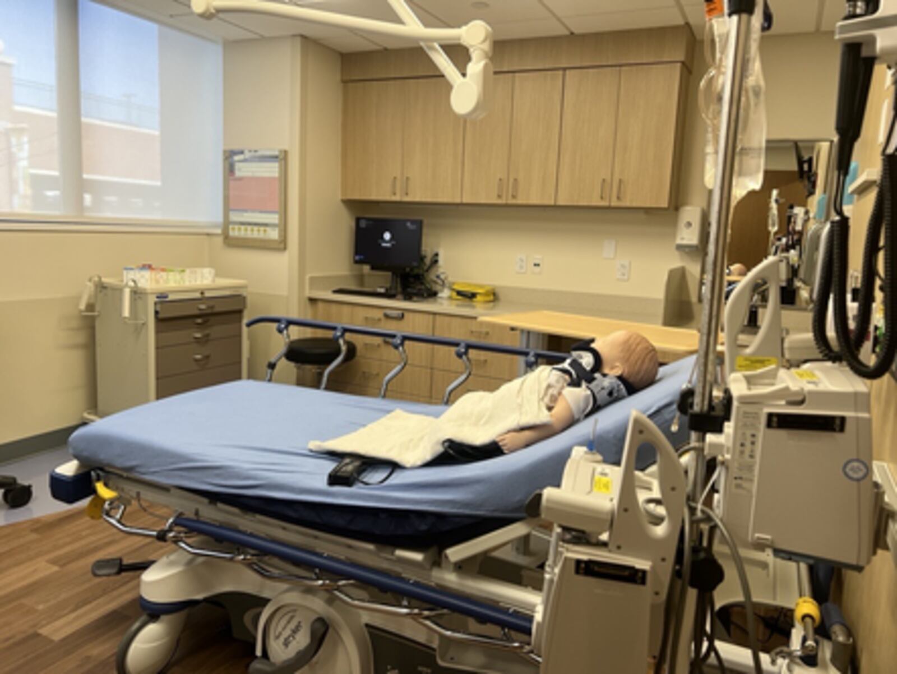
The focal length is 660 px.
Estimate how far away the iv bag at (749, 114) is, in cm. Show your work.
Edges: (726, 11), (732, 202)
Physical span ≈ 32.1 cm
Span in pixels = √((732 − 726)² + (202 − 11)²) = 191 px
Distance = focal length × physical span / span in pixels = 660 × 32.1 / 191 = 110.9 cm
